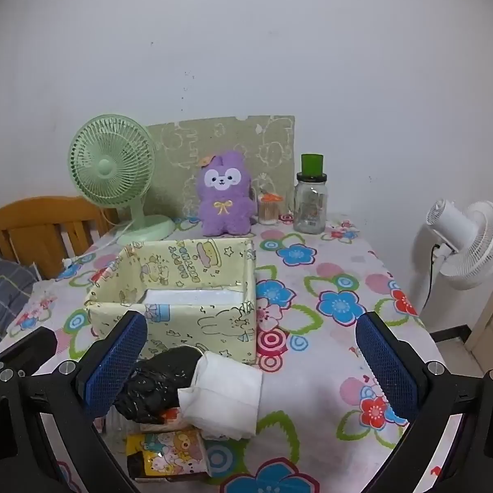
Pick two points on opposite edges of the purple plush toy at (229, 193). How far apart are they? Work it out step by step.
True size ≈ 12.6 cm
Opposite edges: (198, 195), (248, 192)
Size in the image = sqrt((248 - 198)^2 + (195 - 192)^2) = 50 px
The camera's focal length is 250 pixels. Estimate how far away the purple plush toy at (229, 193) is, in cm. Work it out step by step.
Depth = focal length * true size / size in the image = 250 * 12.6 / 50 = 63.0 cm
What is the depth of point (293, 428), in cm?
19.8
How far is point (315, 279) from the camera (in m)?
0.428
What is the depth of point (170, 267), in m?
0.377
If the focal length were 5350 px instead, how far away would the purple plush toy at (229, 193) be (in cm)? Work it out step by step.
Depth = focal length * true size / size in the image = 5350 * 12.6 / 50 = 1348.2 cm
